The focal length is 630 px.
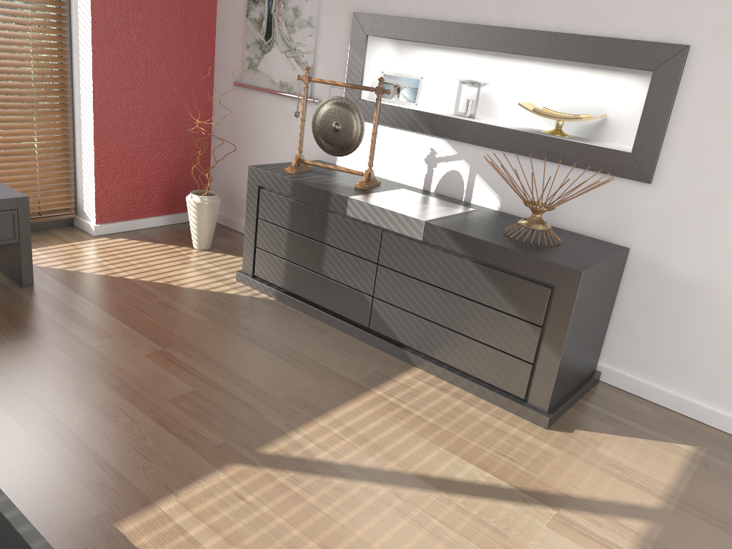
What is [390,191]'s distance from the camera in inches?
115

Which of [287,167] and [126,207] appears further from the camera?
[126,207]

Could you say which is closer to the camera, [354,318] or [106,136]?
[354,318]

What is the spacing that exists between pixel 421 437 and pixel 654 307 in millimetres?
1129

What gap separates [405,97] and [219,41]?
4.52 ft

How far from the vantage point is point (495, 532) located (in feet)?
5.82

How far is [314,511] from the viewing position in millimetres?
1763

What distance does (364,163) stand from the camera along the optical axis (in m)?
3.34

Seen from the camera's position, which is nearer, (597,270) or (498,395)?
(597,270)

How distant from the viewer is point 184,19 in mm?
3692

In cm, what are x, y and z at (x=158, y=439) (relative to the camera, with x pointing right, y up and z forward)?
(-65, -52, 197)

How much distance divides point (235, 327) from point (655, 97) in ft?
6.33

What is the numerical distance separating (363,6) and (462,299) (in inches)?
64.7

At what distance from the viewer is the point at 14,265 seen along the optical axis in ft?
9.49

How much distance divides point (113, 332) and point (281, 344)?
2.25 feet

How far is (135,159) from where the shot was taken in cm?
373

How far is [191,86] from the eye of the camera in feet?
12.7

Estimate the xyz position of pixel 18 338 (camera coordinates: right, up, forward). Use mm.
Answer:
(-1344, -248, 2454)

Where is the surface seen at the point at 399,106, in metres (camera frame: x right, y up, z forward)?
(0.17, 0.84, 3.16)

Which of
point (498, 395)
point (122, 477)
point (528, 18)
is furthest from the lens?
point (528, 18)

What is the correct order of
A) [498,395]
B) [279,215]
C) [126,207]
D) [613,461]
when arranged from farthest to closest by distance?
[126,207]
[279,215]
[498,395]
[613,461]

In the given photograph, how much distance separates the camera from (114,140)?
11.8ft

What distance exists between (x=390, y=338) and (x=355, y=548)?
119cm
